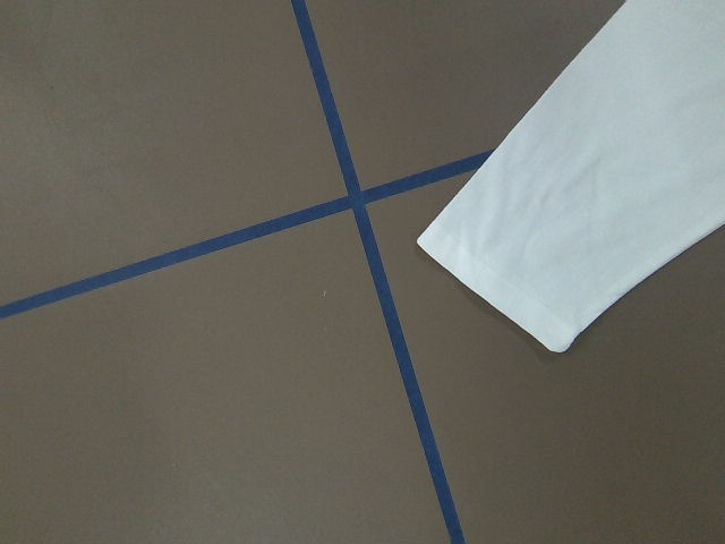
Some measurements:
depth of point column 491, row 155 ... 38 centimeters
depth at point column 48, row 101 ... 42 centimeters
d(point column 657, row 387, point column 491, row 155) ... 20 centimeters
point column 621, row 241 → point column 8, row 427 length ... 49 centimeters
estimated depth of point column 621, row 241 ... 37 centimeters
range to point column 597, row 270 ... 37 centimeters
